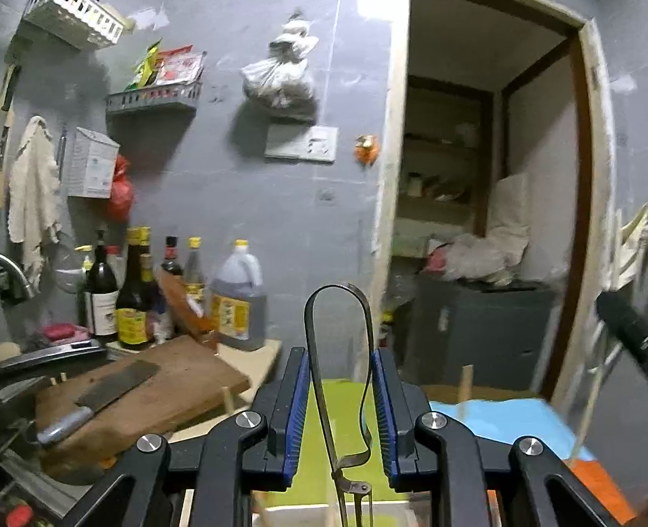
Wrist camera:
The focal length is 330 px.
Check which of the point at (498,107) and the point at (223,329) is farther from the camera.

point at (498,107)

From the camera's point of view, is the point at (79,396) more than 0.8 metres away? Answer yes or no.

no

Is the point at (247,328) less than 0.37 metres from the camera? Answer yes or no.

no

